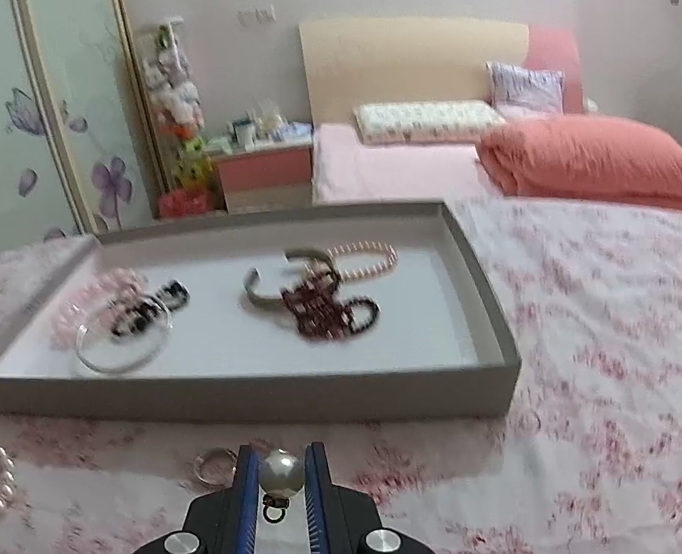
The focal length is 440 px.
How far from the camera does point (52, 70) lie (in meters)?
1.294

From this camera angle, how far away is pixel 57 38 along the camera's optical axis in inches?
51.59

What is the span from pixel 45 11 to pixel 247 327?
180.0cm

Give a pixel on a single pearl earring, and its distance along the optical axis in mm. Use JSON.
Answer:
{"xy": [279, 473], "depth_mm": 110}

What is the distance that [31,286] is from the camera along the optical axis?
38.1cm

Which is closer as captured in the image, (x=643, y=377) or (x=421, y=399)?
(x=421, y=399)

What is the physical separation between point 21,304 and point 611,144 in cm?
138.9

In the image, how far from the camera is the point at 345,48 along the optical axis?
1.992 metres

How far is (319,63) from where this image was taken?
2025mm

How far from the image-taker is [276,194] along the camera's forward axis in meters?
2.060

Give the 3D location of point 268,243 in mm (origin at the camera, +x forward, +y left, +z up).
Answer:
(374, 62, 30)

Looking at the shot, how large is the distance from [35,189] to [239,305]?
1.404m

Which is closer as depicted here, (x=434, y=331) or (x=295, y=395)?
(x=295, y=395)

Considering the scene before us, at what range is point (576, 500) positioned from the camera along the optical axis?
0.515ft

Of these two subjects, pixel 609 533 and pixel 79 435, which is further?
pixel 79 435

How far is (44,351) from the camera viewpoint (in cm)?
27.5

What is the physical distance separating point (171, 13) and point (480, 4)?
1.576m

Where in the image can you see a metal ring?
[215,461]

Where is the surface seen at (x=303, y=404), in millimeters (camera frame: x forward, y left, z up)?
(199, 17, -60)
